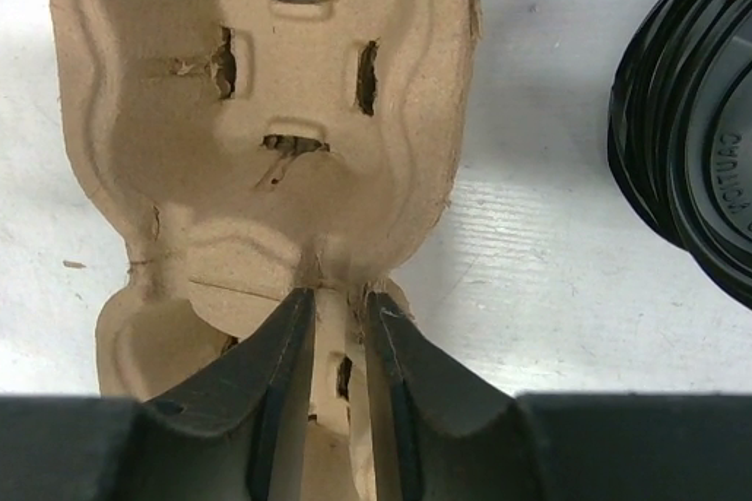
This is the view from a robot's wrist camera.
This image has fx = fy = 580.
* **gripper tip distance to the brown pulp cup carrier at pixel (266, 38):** 0.084 metres
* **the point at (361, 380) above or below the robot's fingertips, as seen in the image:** below
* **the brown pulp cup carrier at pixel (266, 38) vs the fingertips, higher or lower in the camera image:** higher
